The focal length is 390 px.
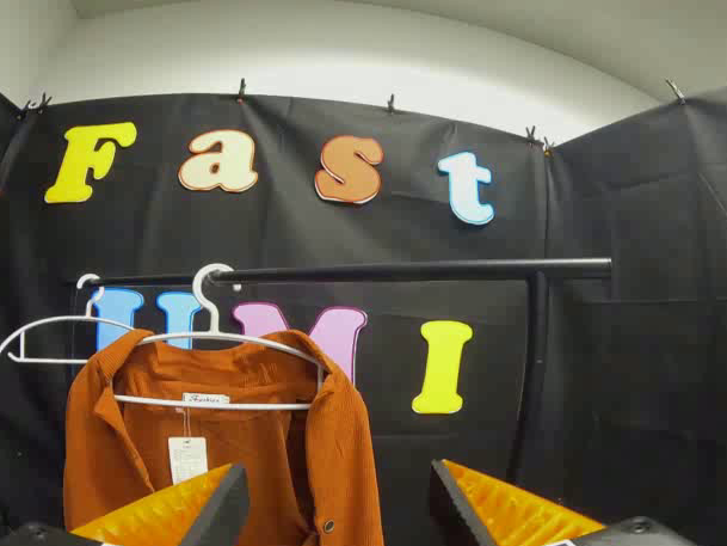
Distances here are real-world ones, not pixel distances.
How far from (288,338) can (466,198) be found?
922mm

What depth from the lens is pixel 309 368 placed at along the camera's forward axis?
1.488ft

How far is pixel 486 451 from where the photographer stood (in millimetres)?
993

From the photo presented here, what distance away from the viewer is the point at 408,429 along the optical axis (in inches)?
37.05

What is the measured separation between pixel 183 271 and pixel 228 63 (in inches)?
37.63

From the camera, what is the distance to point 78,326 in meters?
0.80

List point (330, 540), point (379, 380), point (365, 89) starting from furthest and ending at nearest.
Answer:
point (365, 89)
point (379, 380)
point (330, 540)

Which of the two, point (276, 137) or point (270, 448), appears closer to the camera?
point (270, 448)

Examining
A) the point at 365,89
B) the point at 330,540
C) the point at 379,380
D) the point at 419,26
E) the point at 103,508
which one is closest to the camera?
the point at 103,508

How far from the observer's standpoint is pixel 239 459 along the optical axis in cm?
41.9

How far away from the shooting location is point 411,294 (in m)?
1.04

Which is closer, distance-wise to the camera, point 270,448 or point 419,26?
point 270,448

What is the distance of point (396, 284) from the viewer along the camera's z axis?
1033mm

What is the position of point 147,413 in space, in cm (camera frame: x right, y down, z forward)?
(-26.2, 19.2, 38.2)

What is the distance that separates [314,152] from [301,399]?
875 mm

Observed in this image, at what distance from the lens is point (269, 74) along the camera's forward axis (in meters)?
1.25

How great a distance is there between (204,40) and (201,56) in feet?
0.41

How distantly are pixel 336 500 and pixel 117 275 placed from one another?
2.763 ft

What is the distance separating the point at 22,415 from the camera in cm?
70.0

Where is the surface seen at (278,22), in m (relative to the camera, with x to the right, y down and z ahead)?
(-0.351, -1.296, 1.344)

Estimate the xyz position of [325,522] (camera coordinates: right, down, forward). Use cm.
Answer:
(-4.5, 37.7, 40.9)

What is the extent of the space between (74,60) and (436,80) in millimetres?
1548
